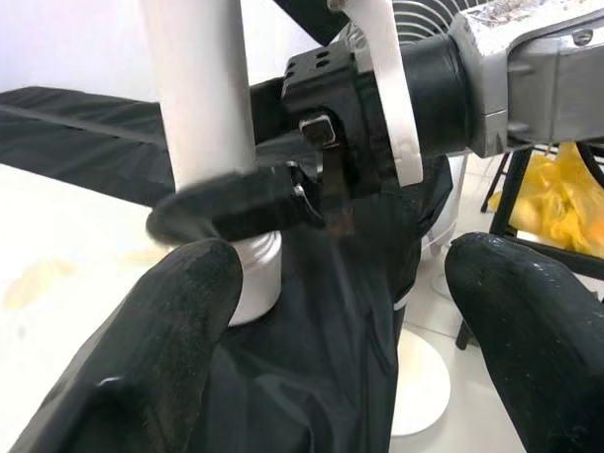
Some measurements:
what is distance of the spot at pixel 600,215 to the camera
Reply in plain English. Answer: From the lens, the spot at pixel 600,215 is about 73 cm away.
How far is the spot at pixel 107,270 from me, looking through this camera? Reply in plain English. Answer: The depth of the spot at pixel 107,270 is 19 cm.
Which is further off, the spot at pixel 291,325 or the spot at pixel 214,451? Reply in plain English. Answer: For the spot at pixel 291,325 versus the spot at pixel 214,451, the deeper object is the spot at pixel 291,325.
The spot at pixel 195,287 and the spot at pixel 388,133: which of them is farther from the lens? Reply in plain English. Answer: Checking the spot at pixel 195,287 against the spot at pixel 388,133, the farther from the camera turns out to be the spot at pixel 388,133.
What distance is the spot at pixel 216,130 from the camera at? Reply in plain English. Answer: Seen from the camera, the spot at pixel 216,130 lies at a depth of 15 cm.
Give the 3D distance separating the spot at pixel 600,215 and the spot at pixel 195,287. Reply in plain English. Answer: Straight-line distance, the spot at pixel 600,215 to the spot at pixel 195,287: 87 cm.
